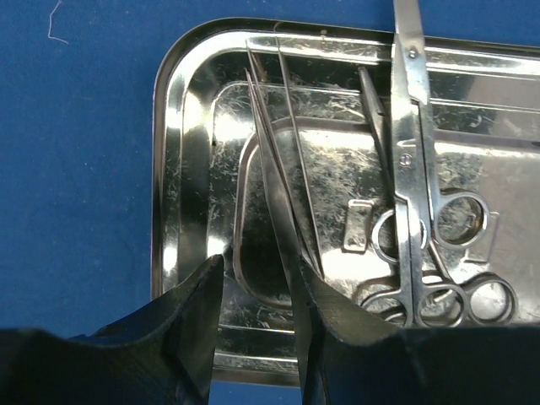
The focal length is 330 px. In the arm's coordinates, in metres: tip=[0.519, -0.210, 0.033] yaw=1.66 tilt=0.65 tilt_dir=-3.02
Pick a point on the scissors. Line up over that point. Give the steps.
Scissors: at (413, 126)
Where the gripper would land: (258, 253)
Error right in the image: about 0.065 m
Error up in the image: about 0.058 m
Image right, in the arm's axes = (cos(yaw), sin(yaw)) = (cos(1.66), sin(1.66)) = (-0.089, 0.996)
Image up, in the arm's axes = (-sin(yaw), cos(yaw)) = (-0.996, -0.089)
Move = error right * image right + error up * image up = 0.065 * (-0.089, 0.996) + 0.058 * (-0.996, -0.089) = (-0.064, 0.060) m
Target = tip + move = (0.519, -0.210) + (-0.064, 0.060) = (0.455, -0.150) m
Distance to move = sqrt((-0.064)^2 + 0.060^2) = 0.088 m
Already lined up (within 0.02 m)? 0.088 >= 0.02, so no
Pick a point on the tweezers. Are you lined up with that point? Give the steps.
Tweezers: at (278, 169)
Where the gripper would land: (258, 253)
Error right in the image: about 0.010 m
Error up in the image: about 0.039 m
Image right, in the arm's axes = (cos(yaw), sin(yaw)) = (cos(1.66), sin(1.66)) = (-0.089, 0.996)
Image up, in the arm's axes = (-sin(yaw), cos(yaw)) = (-0.996, -0.089)
Move = error right * image right + error up * image up = 0.010 * (-0.089, 0.996) + 0.039 * (-0.996, -0.089) = (-0.040, 0.006) m
Target = tip + move = (0.519, -0.210) + (-0.040, 0.006) = (0.479, -0.204) m
Distance to move = sqrt((-0.040)^2 + 0.006^2) = 0.040 m
Lined up (within 0.02 m)? 0.040 >= 0.02, so no
